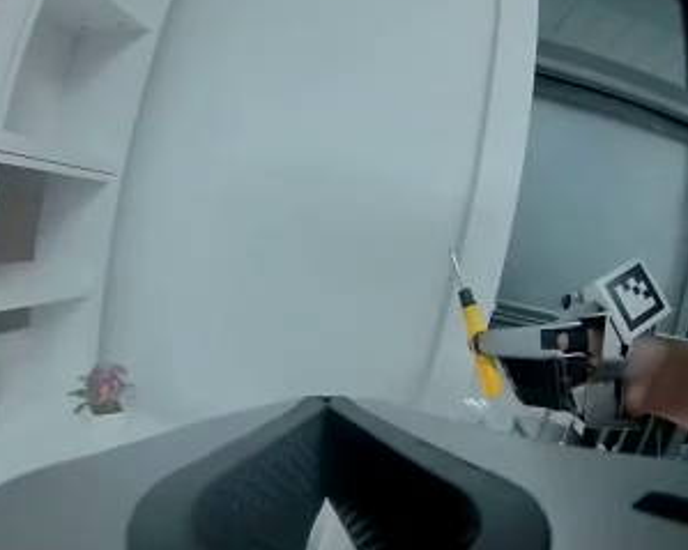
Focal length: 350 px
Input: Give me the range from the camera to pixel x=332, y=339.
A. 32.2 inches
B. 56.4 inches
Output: A
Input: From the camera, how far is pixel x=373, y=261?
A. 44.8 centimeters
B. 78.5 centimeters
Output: B
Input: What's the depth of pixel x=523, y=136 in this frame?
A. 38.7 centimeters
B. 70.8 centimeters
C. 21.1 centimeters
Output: B
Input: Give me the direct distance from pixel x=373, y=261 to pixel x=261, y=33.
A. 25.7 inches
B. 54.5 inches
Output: A
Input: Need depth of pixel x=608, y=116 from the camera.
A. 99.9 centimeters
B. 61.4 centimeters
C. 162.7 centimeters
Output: A
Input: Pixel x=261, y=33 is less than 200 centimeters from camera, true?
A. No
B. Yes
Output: B
